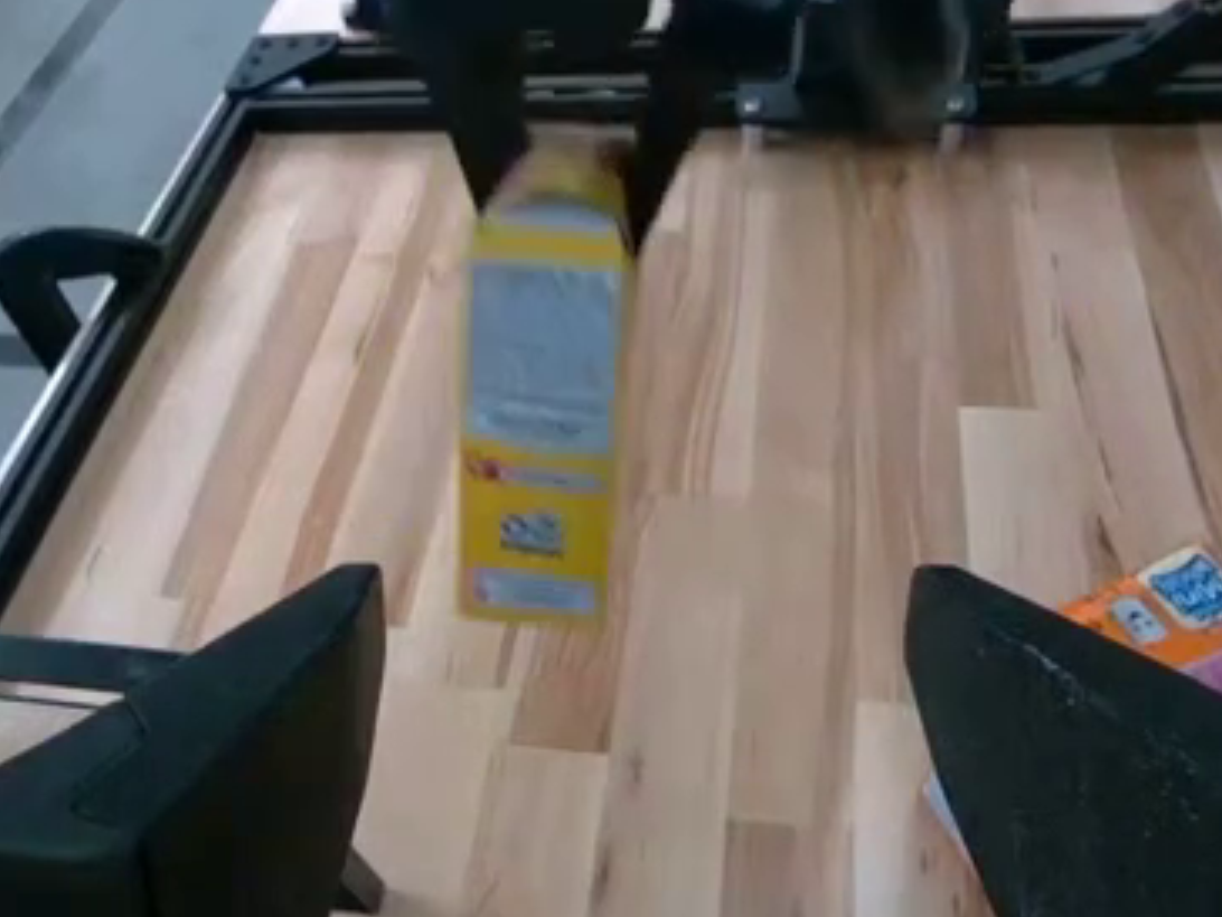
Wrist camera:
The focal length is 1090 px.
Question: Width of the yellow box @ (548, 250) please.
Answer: The true width of the yellow box @ (548, 250) is 4 cm.

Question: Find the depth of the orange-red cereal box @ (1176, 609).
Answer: Measured from the camera, the orange-red cereal box @ (1176, 609) is 28 cm away.

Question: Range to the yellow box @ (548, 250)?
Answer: In this image, the depth of the yellow box @ (548, 250) is roughly 24 cm.

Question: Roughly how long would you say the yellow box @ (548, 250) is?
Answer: Measured end to end, the yellow box @ (548, 250) is approximately 13 cm.

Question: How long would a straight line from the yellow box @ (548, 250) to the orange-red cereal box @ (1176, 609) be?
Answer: The orange-red cereal box @ (1176, 609) lies at a distance from the yellow box @ (548, 250) of about 19 cm.

